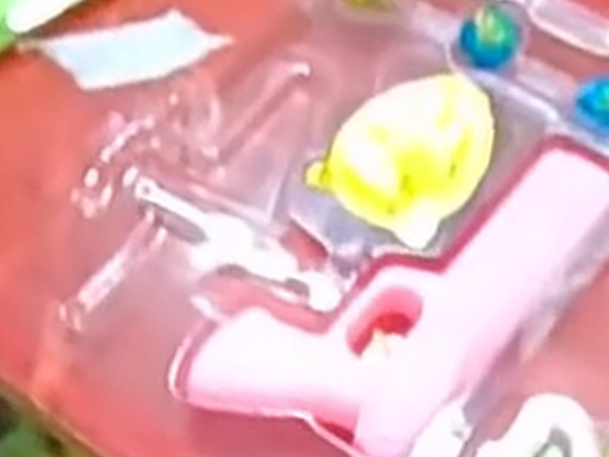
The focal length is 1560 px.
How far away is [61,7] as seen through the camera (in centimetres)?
48.4

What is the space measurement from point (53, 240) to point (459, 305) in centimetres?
11.5

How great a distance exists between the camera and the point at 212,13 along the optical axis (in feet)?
1.58

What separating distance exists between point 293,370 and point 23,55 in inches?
5.82

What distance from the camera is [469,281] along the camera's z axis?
40.9cm

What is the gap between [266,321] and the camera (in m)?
0.40

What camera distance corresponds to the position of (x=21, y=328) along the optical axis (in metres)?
0.42

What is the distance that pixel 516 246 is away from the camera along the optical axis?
0.41 meters

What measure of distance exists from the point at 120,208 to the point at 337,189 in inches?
2.40

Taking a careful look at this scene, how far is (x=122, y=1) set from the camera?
0.49 metres

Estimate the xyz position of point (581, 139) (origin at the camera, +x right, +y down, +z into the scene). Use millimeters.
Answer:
(76, -24, 432)

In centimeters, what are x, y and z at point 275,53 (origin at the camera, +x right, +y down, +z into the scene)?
(-0.9, -5.1, 46.4)

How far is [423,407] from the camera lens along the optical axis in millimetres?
387

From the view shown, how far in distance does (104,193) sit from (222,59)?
61 mm

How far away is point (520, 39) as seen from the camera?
456mm

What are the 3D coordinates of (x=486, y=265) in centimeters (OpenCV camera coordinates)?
(4.8, 1.0, 41.2)

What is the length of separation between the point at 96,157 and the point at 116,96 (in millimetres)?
26
